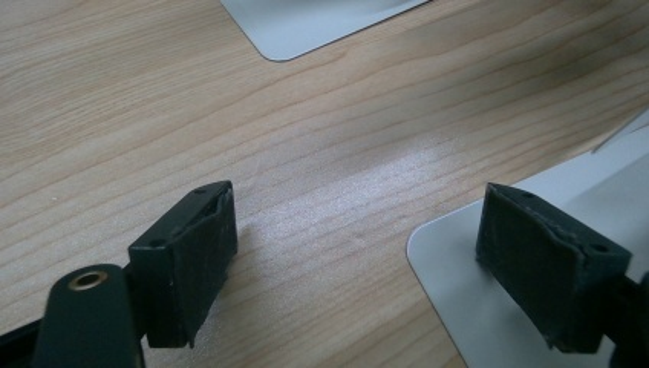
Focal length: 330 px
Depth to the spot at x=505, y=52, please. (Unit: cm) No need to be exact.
15
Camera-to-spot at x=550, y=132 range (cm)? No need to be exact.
13
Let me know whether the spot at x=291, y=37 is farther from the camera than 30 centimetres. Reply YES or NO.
NO
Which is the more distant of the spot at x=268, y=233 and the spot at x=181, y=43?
spot at x=181, y=43
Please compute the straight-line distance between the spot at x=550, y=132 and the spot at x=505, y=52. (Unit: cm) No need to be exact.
5
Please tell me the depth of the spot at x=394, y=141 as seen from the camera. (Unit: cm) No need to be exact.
13
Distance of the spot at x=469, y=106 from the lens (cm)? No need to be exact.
13
